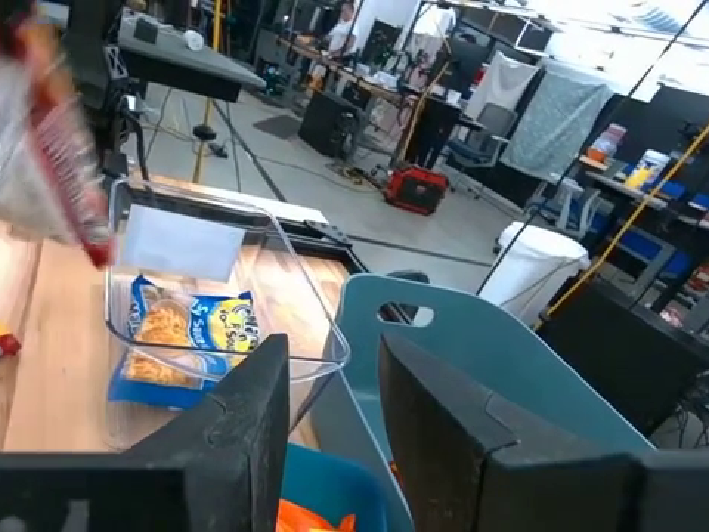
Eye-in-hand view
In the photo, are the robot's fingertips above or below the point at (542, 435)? Above
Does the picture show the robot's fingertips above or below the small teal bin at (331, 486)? Above
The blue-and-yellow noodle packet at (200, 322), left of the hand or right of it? Left
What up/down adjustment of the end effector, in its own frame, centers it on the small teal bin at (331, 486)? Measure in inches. Down 6.6 in
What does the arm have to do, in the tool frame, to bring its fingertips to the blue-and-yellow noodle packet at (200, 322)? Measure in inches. Left 3.5 in, down 4.9 in, forward 10.0 in
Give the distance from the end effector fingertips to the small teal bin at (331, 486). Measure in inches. 8.2 in
